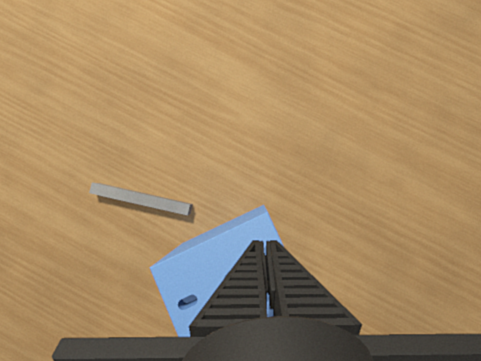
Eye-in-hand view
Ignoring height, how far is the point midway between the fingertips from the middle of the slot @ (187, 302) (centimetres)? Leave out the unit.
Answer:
5.2
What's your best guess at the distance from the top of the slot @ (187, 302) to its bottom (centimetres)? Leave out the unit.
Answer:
1.0
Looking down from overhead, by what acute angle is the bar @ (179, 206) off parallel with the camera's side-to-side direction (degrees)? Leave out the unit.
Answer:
12
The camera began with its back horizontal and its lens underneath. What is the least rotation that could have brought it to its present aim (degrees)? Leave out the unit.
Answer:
3
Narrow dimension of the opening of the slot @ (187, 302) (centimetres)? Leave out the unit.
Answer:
0.6
